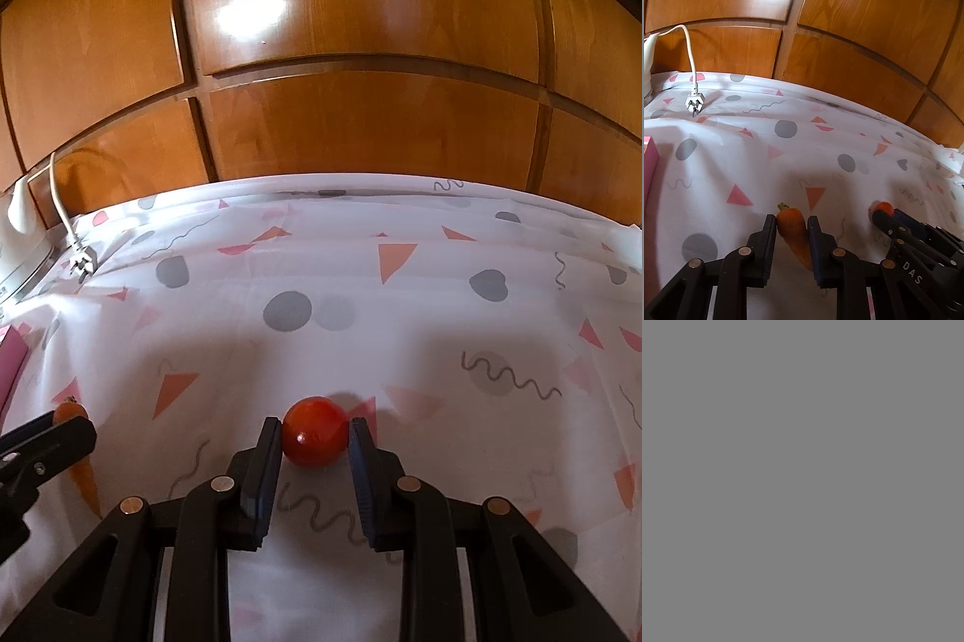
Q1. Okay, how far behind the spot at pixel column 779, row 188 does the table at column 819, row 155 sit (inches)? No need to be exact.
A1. 2 inches

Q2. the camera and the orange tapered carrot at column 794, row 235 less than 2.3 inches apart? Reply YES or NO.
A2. NO

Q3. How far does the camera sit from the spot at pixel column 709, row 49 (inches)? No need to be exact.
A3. 10 inches

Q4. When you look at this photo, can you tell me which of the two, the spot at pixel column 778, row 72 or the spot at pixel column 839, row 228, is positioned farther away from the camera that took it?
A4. the spot at pixel column 778, row 72

